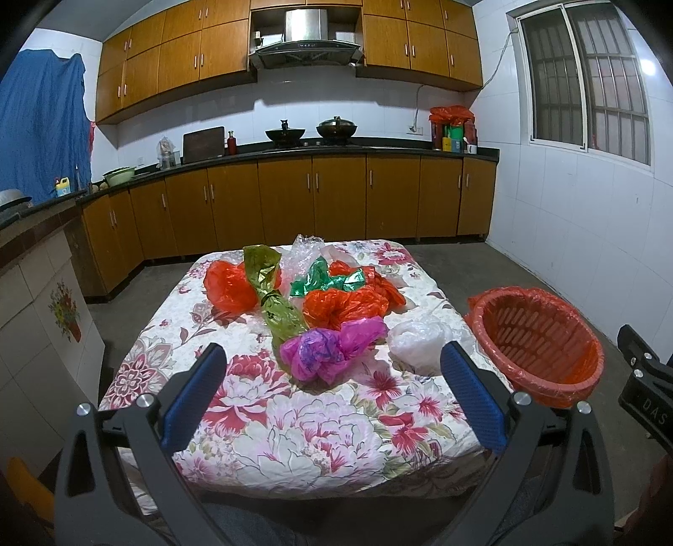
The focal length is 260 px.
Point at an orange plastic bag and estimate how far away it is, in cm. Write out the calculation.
Pixel: (330, 308)
Edges: (303, 312), (388, 304)
Apparent span = √((388 - 303)² + (312 - 304)²) = 85 px
Physical span ≈ 11.8 cm
Distance = focal length · physical span / apparent span = 260 · 11.8 / 85 = 36.1 cm
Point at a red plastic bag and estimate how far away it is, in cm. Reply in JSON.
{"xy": [457, 114], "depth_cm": 184.3}
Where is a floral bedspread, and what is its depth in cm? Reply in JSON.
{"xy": [391, 431], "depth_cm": 22.6}
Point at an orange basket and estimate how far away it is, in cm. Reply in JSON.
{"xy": [538, 340], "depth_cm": 42.6}
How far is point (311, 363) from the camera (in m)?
0.26
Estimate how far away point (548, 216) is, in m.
1.30
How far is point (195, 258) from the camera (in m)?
1.90
